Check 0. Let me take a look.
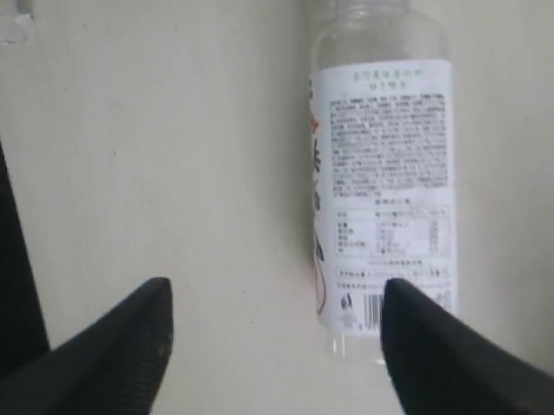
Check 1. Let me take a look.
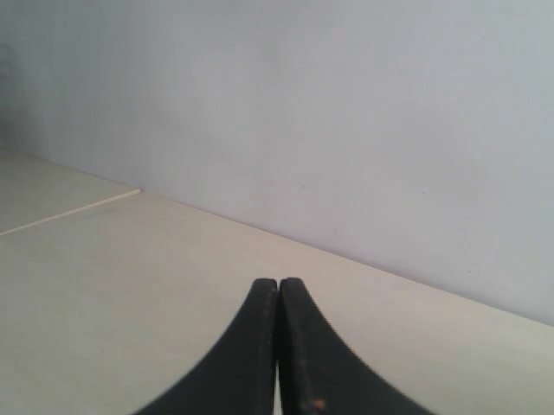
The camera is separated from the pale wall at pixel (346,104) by 78.5 centimeters.
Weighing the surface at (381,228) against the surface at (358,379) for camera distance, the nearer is the surface at (358,379).
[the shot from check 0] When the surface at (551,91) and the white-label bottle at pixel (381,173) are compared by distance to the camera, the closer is the white-label bottle at pixel (381,173).
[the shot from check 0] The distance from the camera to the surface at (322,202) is 18.8 centimeters.
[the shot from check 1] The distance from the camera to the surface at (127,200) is 111.7 centimeters.
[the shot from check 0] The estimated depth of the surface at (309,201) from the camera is 25.2 centimeters.
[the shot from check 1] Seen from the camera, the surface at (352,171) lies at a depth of 82.3 centimeters.
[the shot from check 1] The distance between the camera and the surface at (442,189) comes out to 74.0 centimeters.
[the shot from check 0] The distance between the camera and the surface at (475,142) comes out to 24.3 centimeters.
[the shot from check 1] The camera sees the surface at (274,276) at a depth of 78.9 centimeters.
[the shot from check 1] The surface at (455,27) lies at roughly 65.4 centimeters from the camera.
